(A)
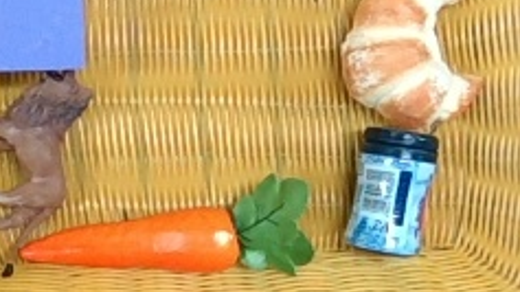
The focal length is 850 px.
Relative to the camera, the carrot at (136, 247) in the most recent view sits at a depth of 0.554 m.
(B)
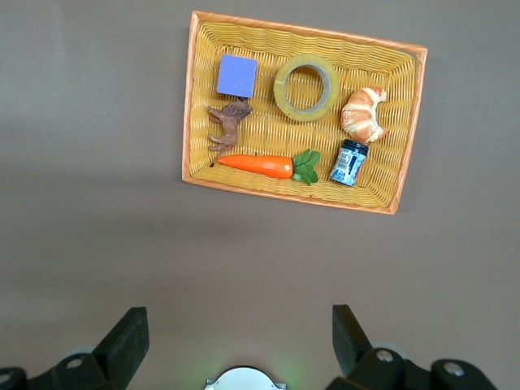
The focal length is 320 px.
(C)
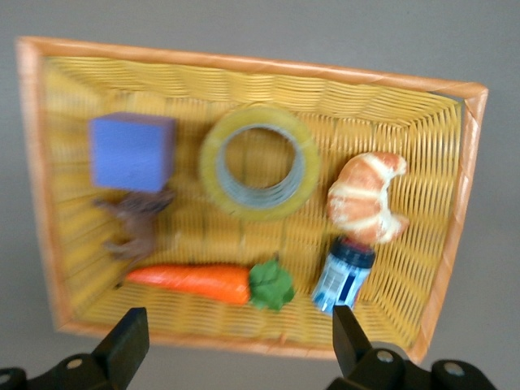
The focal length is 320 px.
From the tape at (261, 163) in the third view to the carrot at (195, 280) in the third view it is 0.151 m.
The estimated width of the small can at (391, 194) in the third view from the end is 0.042 m.
